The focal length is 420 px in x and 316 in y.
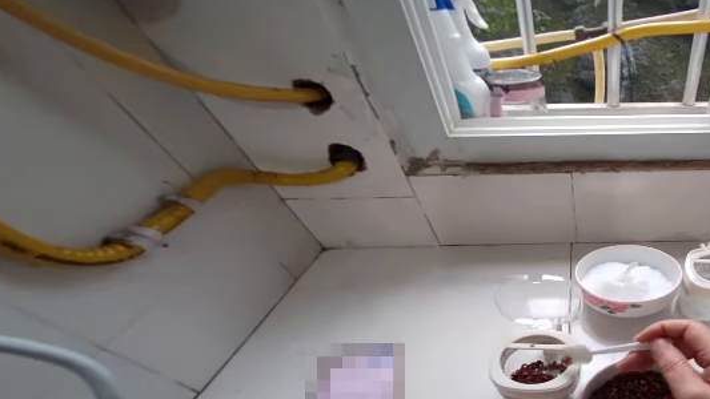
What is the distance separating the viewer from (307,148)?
1.937ft

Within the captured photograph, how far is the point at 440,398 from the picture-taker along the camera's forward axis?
0.395 m

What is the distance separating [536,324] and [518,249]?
251mm

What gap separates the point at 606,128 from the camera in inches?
18.61

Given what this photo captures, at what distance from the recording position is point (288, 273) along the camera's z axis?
657 millimetres

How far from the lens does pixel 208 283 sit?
1.784 feet

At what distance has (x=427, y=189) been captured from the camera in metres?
0.572

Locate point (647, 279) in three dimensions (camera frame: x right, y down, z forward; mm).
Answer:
(277, 100, 367)

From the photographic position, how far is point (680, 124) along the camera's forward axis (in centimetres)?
43.2

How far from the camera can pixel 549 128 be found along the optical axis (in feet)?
1.649

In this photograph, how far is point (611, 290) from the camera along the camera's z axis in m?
0.367

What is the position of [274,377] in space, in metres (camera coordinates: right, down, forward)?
(-0.082, 0.238, 0.493)

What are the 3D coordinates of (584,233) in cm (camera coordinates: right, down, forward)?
(28.0, 4.8, 52.8)
